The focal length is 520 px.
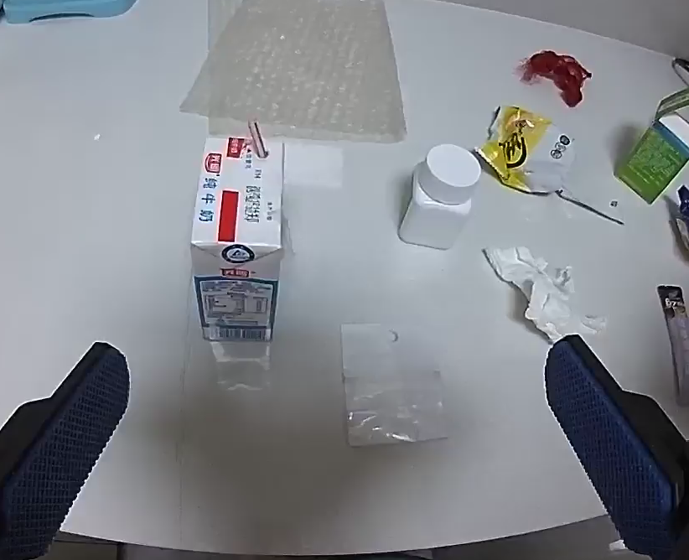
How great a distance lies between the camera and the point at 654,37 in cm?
57.1

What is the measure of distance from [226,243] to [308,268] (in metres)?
0.126

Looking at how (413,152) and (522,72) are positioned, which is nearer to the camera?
(413,152)

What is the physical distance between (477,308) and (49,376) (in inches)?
11.05

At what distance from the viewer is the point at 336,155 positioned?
0.395 meters

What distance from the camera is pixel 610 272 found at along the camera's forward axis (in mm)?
379

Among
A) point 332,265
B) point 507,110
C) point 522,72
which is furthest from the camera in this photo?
point 522,72

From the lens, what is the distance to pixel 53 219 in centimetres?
32.6

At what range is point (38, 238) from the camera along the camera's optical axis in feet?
1.040

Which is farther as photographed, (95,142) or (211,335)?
(95,142)

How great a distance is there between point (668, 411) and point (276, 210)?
318mm

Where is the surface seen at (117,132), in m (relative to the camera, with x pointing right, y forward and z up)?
(-0.183, 0.374, 0.115)

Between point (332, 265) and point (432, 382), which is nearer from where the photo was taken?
point (432, 382)

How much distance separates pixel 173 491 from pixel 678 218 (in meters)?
0.466

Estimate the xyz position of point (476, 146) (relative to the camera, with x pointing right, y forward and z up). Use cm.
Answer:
(11.5, 42.5, 11.3)

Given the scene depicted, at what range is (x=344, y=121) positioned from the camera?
0.415 m

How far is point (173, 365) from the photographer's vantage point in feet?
0.967

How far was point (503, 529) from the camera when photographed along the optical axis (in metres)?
0.273

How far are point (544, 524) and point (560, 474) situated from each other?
35 mm

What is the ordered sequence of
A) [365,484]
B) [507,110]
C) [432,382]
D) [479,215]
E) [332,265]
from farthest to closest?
[507,110] > [479,215] > [332,265] > [432,382] > [365,484]

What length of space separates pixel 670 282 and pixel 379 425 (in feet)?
0.932

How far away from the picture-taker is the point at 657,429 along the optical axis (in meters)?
0.073

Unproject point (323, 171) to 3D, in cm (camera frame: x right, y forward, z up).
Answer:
(-1.6, 38.5, 8.2)
